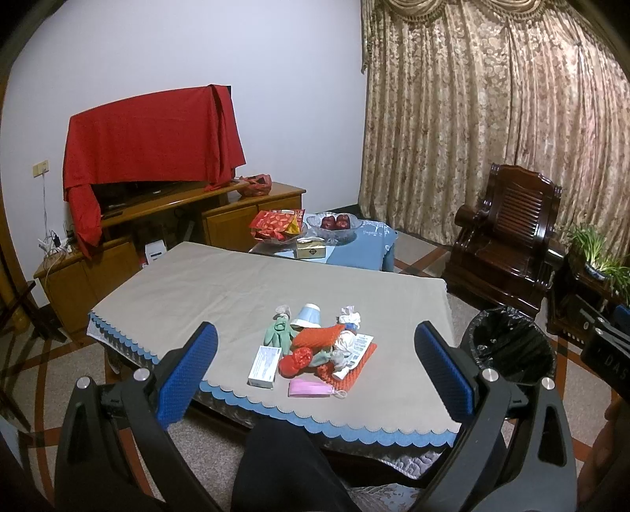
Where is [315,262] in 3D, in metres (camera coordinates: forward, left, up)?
(0.985, 0.002, -0.016)

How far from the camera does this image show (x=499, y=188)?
155.1cm

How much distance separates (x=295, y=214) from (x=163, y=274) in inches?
26.28

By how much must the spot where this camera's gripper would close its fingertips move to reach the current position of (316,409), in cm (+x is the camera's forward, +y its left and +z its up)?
(30.3, -0.1, -27.8)

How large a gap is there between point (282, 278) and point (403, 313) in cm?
44.0

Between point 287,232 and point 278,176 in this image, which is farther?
point 278,176

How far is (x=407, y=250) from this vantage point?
2.236 m

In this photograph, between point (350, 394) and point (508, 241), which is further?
point (508, 241)

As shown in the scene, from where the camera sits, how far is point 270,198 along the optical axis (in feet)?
5.558

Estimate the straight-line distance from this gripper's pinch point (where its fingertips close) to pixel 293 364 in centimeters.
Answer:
42.0

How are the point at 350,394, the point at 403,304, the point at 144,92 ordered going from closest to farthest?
1. the point at 350,394
2. the point at 403,304
3. the point at 144,92

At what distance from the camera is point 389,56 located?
6.424 ft

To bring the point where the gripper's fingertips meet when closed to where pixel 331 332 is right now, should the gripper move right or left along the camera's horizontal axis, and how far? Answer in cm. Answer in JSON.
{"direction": "right", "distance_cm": 3.4}

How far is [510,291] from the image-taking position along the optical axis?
1.187m

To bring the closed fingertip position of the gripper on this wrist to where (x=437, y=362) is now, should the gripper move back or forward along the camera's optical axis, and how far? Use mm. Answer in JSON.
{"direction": "back", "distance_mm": 44}

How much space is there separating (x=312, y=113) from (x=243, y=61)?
90.0 cm

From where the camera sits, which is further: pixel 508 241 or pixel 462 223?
pixel 508 241

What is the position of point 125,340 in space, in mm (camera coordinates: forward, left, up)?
(543, 590, -255)

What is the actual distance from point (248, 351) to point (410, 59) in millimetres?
2970

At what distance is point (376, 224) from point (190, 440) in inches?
57.42

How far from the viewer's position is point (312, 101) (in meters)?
2.052

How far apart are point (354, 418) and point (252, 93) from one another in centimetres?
220.1

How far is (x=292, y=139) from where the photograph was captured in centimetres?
210.4

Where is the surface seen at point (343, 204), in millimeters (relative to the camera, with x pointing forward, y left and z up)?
(2901, -325, 663)

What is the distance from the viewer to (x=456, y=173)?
202.2 centimetres

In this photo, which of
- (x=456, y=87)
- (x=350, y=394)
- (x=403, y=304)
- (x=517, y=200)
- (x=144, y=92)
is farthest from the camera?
(x=456, y=87)

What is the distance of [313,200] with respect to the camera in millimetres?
2578
